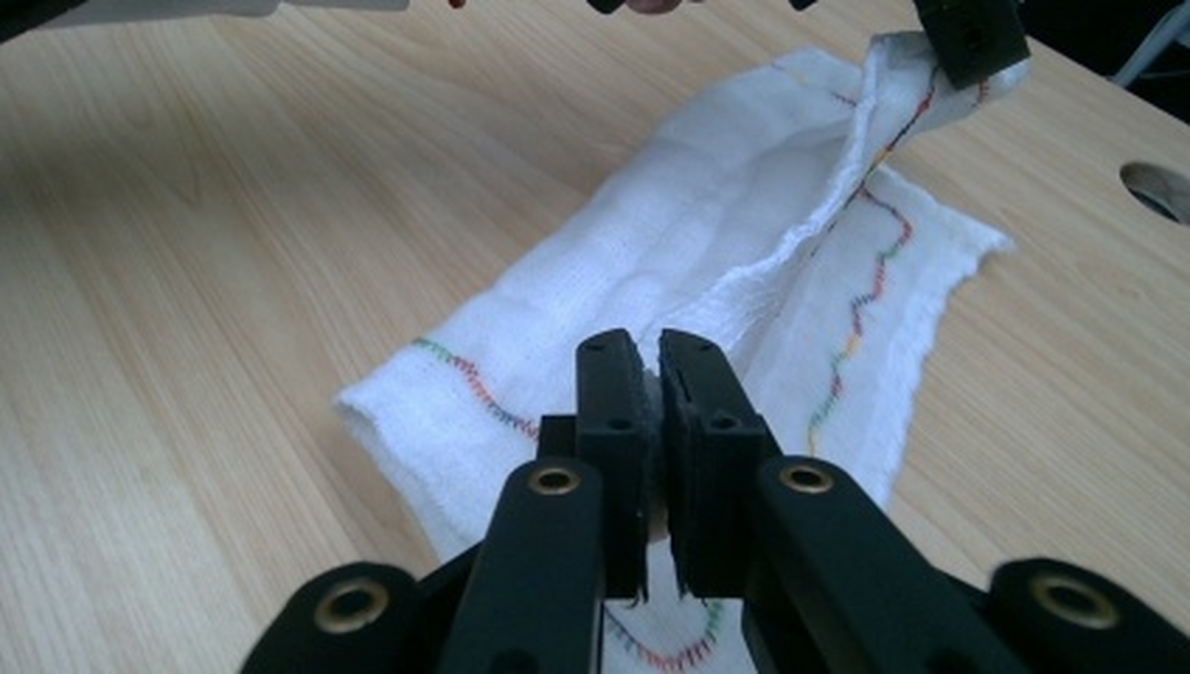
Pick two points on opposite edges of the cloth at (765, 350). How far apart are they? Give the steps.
True span: about 15.4 cm
Endpoints: (617, 173), (885, 494)
Apparent span = sqrt((885 - 617)^2 + (494 - 173)^2) = 418 px
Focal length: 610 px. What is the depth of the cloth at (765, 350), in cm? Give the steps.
Depth = focal length * true span / apparent span = 610 * 15.4 / 418 = 22.5 cm
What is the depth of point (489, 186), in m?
0.243
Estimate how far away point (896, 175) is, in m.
0.285
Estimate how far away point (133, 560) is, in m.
0.151
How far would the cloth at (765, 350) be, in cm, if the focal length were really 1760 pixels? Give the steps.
Depth = focal length * true span / apparent span = 1760 * 15.4 / 418 = 64.8 cm
